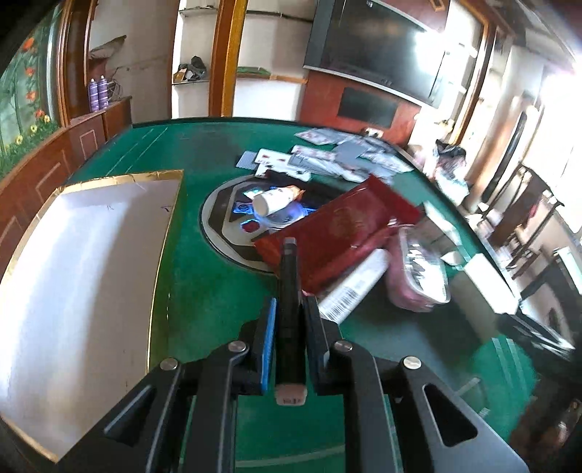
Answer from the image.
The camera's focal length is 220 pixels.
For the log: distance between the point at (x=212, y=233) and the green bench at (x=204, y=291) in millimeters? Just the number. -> 74
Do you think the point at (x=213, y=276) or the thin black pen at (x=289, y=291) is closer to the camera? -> thin black pen at (x=289, y=291)
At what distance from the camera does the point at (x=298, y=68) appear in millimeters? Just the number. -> 1181
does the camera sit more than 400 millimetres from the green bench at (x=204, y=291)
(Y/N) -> N.
